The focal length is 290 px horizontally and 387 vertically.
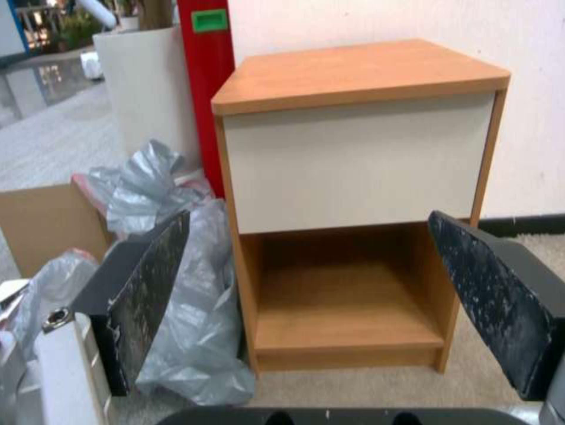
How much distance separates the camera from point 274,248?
792mm

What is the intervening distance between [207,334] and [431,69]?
0.50m

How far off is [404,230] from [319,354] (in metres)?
0.35

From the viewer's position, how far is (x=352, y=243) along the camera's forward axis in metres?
0.79

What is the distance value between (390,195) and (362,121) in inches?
4.02

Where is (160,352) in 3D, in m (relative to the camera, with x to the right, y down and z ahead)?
(-0.227, 0.196, 0.535)

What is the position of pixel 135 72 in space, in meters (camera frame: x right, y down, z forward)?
(-0.476, -0.341, 0.933)

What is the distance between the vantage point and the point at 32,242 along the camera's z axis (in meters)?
0.88

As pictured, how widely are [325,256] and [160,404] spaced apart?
1.473 feet

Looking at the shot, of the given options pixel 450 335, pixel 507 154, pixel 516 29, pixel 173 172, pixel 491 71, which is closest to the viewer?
pixel 491 71

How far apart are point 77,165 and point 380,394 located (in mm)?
1687

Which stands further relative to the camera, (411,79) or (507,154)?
(507,154)

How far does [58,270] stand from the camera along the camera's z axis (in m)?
0.60

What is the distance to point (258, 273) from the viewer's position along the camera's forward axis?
26.06 inches

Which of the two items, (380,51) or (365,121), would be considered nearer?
(365,121)

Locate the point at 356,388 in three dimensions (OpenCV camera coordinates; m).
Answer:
(0.150, 0.266, 0.579)

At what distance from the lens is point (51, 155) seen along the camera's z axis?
5.536 feet

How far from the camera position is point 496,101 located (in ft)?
1.22

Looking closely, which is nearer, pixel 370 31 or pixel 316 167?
pixel 316 167

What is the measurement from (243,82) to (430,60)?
30.1cm

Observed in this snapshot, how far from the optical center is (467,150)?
0.40 m

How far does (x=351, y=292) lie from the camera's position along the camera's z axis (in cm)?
66.3

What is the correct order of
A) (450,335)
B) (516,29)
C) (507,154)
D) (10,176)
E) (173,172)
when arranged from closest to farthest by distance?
(450,335) < (516,29) < (507,154) < (173,172) < (10,176)
